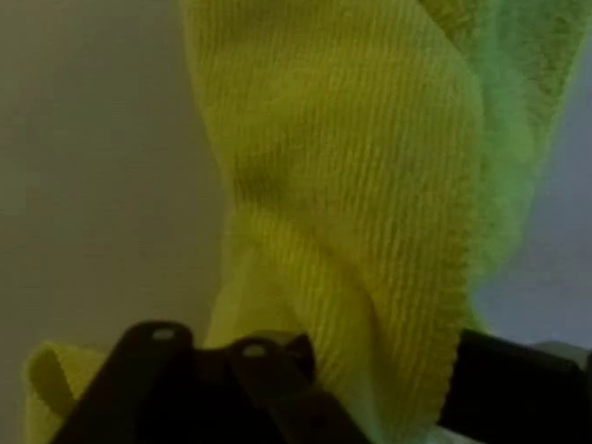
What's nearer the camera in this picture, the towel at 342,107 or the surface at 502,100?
towel at 342,107

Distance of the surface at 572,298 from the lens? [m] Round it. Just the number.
0.22

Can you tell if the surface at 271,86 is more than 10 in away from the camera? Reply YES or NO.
NO

